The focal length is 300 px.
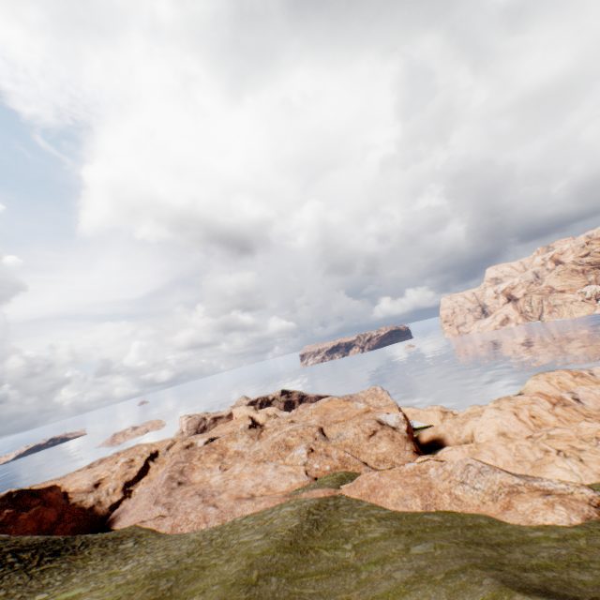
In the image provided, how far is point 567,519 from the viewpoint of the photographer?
49.4 ft

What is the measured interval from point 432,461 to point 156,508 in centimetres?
3131

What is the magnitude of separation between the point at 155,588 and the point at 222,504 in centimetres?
1545

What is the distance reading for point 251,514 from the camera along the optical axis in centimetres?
2734

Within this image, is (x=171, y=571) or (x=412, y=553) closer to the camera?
(x=412, y=553)

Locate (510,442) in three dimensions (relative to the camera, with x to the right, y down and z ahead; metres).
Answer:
(18.34, 12.38, 26.14)

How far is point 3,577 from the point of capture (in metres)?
19.9

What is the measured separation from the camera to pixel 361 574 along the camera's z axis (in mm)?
13344

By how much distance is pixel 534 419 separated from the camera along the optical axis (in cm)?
3066

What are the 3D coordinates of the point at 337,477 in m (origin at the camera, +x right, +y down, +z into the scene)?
(4.09, 19.12, 32.28)

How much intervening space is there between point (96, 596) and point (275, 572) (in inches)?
423

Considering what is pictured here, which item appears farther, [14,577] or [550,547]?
[14,577]

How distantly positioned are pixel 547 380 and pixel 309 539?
51489mm

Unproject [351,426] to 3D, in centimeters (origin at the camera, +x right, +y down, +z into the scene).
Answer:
(765, 1889, 4494)

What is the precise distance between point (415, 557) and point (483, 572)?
3.86 m

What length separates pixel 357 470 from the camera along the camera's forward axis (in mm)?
34469

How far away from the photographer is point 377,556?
1449cm

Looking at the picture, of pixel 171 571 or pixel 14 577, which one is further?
pixel 14 577

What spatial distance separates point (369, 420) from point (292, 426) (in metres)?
16.5

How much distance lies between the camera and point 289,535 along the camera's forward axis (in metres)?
19.0

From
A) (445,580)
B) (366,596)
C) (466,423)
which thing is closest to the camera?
(445,580)

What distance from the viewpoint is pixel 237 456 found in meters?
49.7

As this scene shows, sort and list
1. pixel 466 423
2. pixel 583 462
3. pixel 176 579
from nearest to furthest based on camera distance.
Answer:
pixel 176 579 < pixel 583 462 < pixel 466 423
